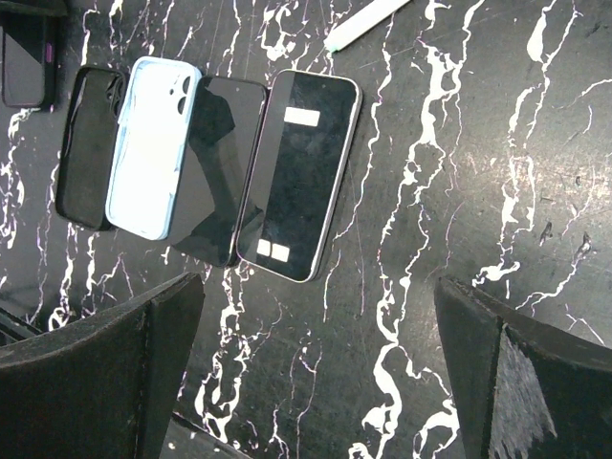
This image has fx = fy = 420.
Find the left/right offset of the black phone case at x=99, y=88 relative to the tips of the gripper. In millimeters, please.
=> From here, 216 mm left.
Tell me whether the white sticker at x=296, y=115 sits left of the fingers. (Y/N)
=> Y
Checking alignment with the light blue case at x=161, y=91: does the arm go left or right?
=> The answer is left.
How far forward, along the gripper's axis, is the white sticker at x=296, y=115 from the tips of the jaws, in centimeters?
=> Roughly 17.4 cm ahead of the tips.
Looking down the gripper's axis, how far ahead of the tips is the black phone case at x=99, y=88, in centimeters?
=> Estimated 27.9 cm.
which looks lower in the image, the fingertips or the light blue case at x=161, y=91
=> In the image, the fingertips appear lower than the light blue case at x=161, y=91.
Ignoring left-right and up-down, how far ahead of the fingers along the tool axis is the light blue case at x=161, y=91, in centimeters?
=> Around 24.5 cm forward.
